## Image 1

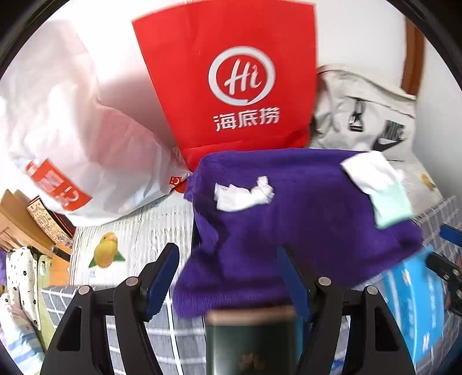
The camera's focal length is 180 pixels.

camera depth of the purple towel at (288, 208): 24.3 cm
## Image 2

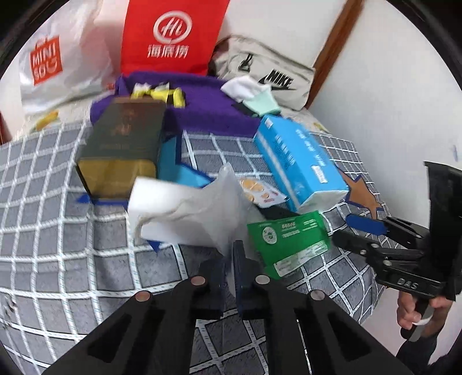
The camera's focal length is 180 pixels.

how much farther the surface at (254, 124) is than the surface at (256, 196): 9.3 cm
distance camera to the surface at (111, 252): 13.1 cm
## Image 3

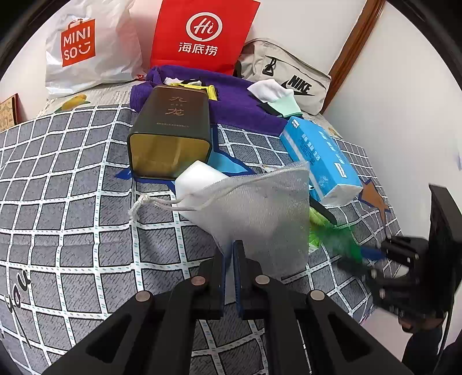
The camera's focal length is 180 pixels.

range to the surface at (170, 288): 12.4 cm
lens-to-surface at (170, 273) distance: 13.4 cm
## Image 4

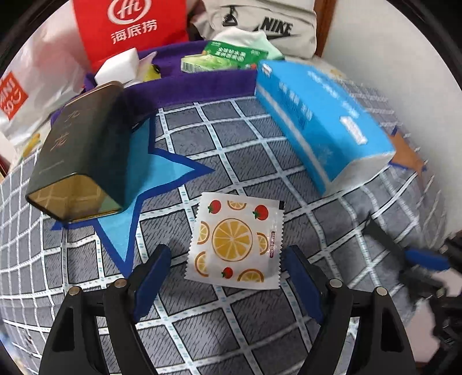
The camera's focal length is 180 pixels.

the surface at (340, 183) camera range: 12.2 cm
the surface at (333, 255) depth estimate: 11.9 cm
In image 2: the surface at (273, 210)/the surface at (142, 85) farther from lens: the surface at (142, 85)
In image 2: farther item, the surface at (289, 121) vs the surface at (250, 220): the surface at (289, 121)
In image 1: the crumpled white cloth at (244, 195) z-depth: 25.0 cm
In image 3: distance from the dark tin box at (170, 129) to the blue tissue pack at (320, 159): 20.0 cm
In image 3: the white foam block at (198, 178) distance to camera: 12.7 cm
